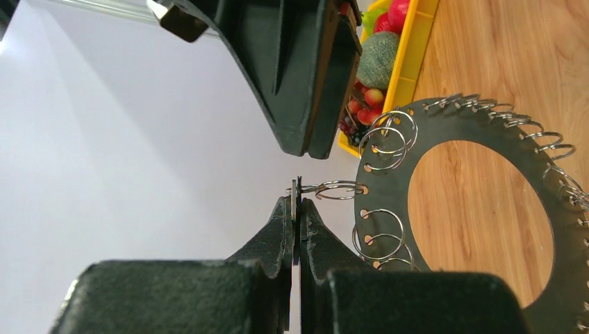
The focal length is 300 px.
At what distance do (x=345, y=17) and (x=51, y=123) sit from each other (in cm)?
80.8

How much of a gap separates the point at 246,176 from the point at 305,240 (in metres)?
0.69

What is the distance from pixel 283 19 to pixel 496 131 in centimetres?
12.7

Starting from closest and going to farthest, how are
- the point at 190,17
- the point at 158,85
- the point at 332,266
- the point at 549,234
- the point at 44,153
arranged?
1. the point at 332,266
2. the point at 190,17
3. the point at 549,234
4. the point at 44,153
5. the point at 158,85

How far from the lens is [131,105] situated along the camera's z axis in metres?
0.75

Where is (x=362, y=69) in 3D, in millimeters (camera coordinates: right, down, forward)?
(130, -208, 627)

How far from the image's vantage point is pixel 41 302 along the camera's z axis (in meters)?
0.60

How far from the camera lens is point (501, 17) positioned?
0.43 metres

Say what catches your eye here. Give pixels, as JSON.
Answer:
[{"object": "keyring", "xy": [479, 129]}]

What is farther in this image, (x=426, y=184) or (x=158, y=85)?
(x=158, y=85)

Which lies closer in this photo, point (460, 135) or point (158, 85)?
point (460, 135)

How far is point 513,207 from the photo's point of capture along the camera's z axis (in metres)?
0.37

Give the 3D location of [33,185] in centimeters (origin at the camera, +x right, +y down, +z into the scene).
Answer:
(-58.7, 3.5, 65.4)

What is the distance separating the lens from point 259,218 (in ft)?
2.45

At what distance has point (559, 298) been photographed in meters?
0.14

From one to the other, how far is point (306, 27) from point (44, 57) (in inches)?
34.95

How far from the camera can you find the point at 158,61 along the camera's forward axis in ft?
2.63

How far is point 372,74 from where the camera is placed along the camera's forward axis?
0.61 m
